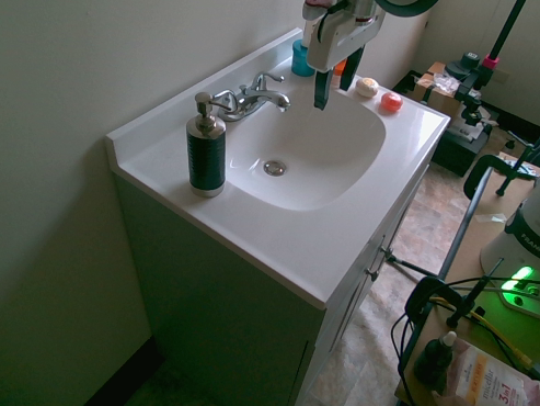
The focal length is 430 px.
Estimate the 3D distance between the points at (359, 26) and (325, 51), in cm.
10.3
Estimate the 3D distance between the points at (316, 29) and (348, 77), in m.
0.187
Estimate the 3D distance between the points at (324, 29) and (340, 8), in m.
0.040
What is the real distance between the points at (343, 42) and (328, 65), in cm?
4.5
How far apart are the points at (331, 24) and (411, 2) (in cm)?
14.1
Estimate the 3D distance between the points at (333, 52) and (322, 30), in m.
0.045
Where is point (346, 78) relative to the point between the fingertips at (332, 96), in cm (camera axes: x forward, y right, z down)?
1.2, 2.7, -3.4
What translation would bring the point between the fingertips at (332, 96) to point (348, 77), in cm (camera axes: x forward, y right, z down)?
0.8, 3.1, -3.6
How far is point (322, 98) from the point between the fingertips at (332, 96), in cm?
5.5
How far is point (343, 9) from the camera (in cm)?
64.4
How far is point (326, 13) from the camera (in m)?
0.616
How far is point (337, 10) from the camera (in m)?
0.631
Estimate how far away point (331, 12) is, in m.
0.617
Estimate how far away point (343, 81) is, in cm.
81.6
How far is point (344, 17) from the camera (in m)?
0.650
